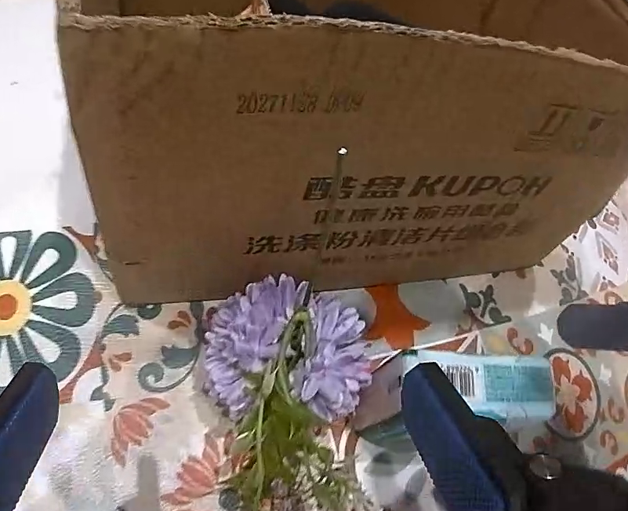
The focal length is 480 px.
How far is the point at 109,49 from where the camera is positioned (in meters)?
0.089

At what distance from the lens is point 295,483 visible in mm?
162

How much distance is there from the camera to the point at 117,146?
11.5cm

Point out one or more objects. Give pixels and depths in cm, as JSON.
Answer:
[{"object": "purple artificial flower", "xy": [287, 359], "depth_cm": 16.7}, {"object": "open cardboard box", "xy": [361, 144], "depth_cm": 13.6}]

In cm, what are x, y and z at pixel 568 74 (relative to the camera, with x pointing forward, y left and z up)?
(12.4, -7.9, 5.2)

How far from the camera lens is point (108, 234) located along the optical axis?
151 millimetres

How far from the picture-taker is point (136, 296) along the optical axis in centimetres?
19.8

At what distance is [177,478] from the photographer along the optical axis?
0.579ft

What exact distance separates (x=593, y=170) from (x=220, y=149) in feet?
0.507

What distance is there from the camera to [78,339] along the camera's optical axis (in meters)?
0.195

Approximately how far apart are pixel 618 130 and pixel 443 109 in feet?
0.285

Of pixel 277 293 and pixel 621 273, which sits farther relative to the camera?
pixel 621 273

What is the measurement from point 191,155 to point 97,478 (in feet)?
0.451

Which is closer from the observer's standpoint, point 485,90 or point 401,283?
point 485,90

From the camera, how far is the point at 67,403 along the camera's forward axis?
180 mm

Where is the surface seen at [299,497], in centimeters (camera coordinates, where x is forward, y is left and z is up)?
(16.9, 0.3, -9.2)

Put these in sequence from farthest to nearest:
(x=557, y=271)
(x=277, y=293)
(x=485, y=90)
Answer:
(x=557, y=271) > (x=277, y=293) > (x=485, y=90)

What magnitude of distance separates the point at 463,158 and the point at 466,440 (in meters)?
0.095
